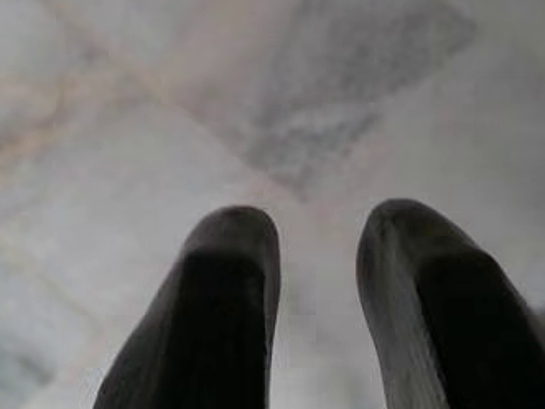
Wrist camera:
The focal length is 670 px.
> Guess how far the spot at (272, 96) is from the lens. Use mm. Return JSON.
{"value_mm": 683}
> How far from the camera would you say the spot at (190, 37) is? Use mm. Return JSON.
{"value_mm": 700}
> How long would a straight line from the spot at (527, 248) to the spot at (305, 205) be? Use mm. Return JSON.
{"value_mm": 216}
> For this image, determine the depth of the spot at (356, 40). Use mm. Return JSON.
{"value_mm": 675}
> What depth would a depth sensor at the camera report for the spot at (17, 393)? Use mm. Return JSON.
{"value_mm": 700}
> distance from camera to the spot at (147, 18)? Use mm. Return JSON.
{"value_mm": 710}
